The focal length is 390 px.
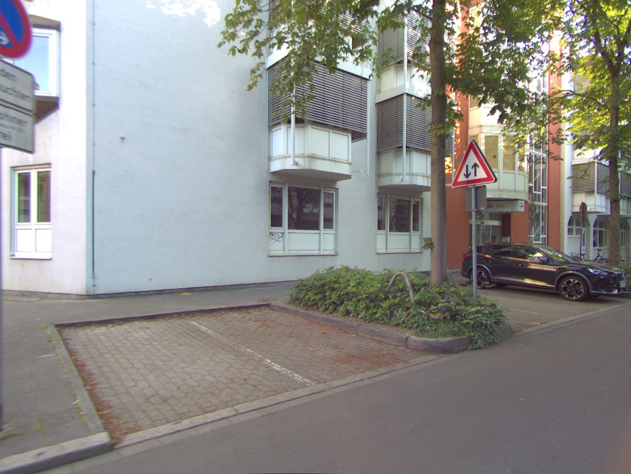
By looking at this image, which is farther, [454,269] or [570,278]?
[454,269]

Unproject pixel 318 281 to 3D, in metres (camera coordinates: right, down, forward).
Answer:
(0.05, 0.89, 8.07)

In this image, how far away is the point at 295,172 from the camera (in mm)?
11966

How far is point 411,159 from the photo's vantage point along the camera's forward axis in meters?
13.8

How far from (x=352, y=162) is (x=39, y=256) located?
9567 mm

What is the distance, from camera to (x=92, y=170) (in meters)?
8.44

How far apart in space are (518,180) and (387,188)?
825 centimetres

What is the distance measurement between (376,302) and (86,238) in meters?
6.39

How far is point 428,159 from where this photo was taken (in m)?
6.84

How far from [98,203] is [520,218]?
70.6 feet

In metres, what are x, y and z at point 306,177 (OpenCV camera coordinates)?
(-0.29, -1.80, 12.33)

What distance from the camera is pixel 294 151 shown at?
35.6 ft

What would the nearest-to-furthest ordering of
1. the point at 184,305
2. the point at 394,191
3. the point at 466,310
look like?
the point at 466,310
the point at 184,305
the point at 394,191

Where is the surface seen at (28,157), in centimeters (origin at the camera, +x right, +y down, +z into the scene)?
(-672, -179, 875)

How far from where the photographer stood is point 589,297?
1120 centimetres

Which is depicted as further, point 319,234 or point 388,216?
point 388,216

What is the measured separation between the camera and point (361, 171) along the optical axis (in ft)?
45.6

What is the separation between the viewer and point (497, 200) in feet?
63.4

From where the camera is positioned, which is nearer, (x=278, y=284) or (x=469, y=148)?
(x=469, y=148)

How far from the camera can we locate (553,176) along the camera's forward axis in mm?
25367

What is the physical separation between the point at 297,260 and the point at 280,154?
3.19 metres

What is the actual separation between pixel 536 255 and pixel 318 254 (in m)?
6.48

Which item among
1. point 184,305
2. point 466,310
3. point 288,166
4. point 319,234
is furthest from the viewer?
point 319,234
